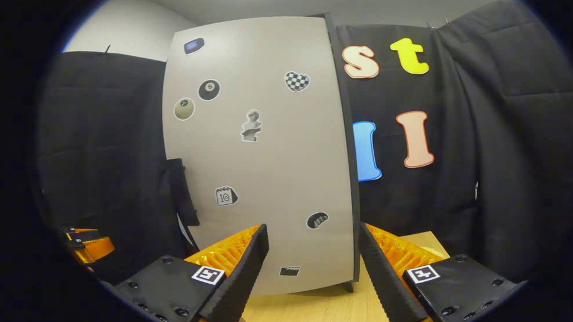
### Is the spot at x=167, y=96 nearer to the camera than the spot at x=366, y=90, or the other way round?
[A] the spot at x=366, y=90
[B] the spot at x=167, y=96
[B]

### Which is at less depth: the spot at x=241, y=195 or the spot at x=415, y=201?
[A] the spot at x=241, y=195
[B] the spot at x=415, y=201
[A]

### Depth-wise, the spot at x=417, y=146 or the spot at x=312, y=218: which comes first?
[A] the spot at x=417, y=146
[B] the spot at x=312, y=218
[B]

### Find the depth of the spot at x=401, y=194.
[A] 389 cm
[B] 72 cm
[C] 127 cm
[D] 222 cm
[B]

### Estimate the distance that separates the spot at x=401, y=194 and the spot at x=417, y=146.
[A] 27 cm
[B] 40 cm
[A]

